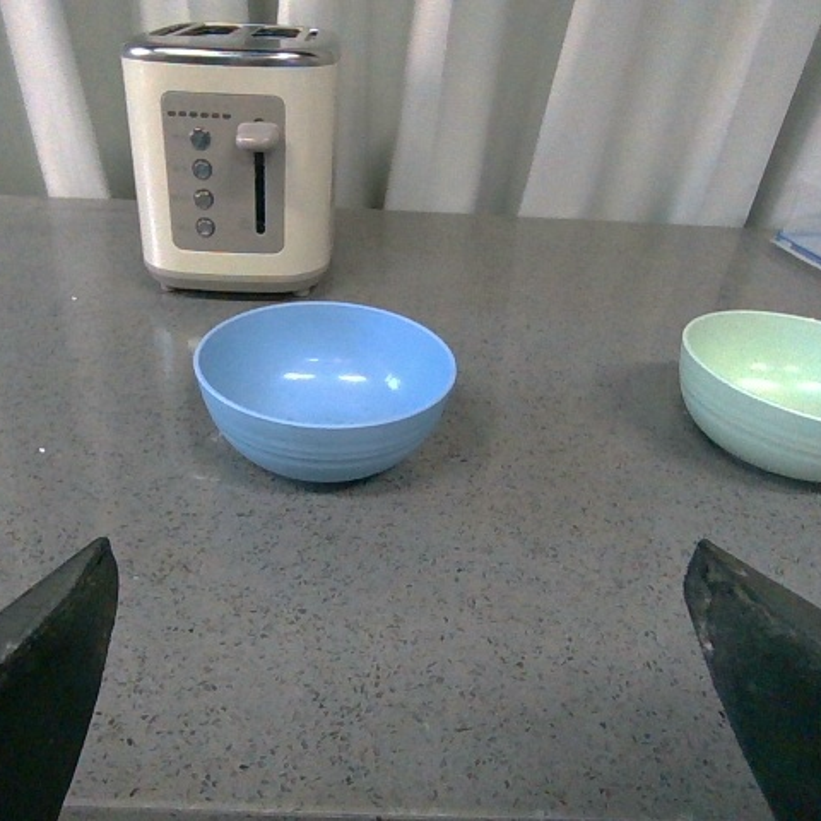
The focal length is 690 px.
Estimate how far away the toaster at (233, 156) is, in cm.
50.0
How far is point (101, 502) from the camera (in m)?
0.339
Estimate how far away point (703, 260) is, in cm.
69.4
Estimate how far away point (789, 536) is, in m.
0.332
